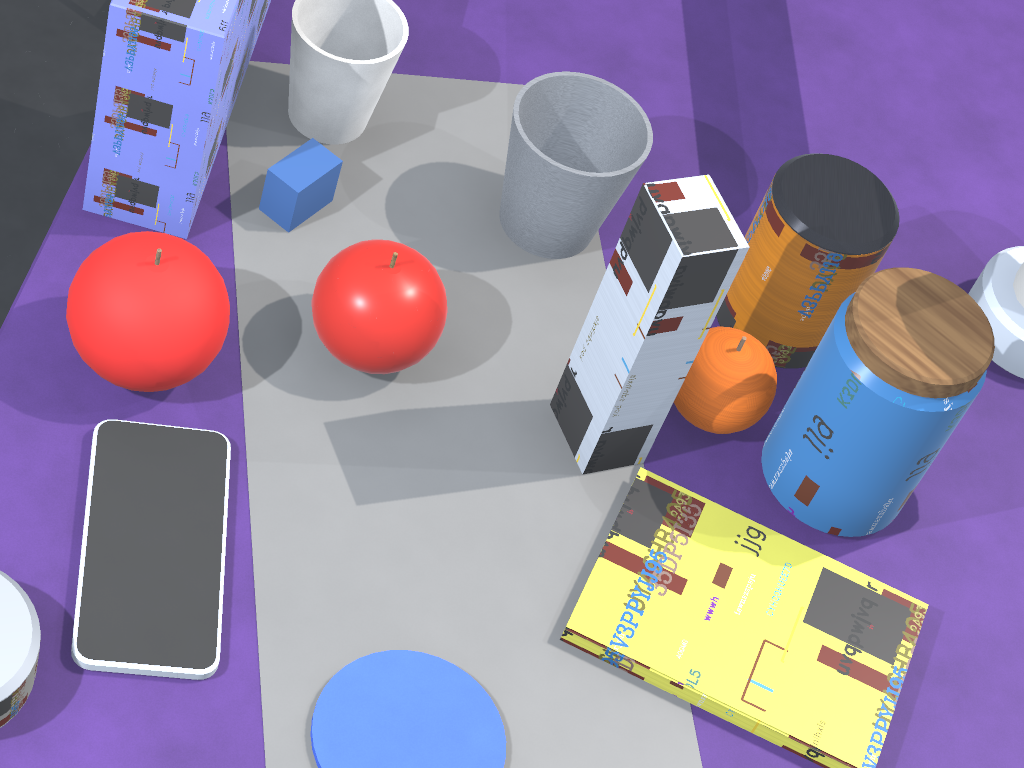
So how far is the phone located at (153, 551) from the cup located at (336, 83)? Best guess: 30.9 cm.
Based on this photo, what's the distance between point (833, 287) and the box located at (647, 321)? About 16.4 cm, straight-line.
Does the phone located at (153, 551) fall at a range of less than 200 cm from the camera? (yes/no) Yes.
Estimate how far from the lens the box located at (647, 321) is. It's 108.2 cm away.
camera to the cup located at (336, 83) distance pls Approximately 123.5 cm.
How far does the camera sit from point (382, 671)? It's roughly 106.8 cm from the lens.
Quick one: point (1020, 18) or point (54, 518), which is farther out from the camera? Point (1020, 18), by depth.
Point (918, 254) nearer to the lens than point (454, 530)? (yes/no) No.
